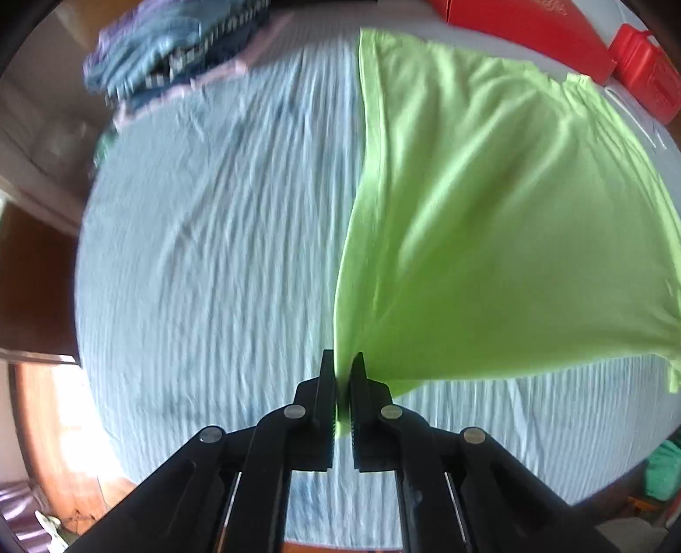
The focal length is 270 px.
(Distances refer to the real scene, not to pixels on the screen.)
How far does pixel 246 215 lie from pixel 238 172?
44 mm

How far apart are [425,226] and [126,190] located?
29.6 centimetres

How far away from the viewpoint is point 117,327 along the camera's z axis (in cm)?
17.4

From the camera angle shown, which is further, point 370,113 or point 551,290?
point 370,113

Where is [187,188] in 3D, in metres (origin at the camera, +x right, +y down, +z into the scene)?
(-0.132, -0.078, 0.199)

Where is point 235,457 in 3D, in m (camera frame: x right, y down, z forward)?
(-0.030, 0.051, 0.060)

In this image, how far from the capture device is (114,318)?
0.578 feet

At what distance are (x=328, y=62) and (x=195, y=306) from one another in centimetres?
27.9

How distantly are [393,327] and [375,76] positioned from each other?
0.237 metres

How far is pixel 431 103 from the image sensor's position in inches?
7.70

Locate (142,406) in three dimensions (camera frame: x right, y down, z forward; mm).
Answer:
(-160, 101, 154)

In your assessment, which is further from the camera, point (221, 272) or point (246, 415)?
point (221, 272)

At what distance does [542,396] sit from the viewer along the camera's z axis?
5.17 inches

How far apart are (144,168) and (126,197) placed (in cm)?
3.6

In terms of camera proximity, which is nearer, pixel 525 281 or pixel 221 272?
pixel 525 281

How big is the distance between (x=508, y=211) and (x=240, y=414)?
0.225 m

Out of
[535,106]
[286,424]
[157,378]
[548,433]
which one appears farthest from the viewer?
[535,106]

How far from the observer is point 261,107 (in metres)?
0.217

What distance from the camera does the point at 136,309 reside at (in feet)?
0.575

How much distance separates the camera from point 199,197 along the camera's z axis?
194mm

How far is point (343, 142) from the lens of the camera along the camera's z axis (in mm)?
193

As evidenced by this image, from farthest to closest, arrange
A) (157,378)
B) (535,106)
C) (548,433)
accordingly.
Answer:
(535,106) > (157,378) > (548,433)

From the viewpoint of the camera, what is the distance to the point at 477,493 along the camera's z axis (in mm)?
43
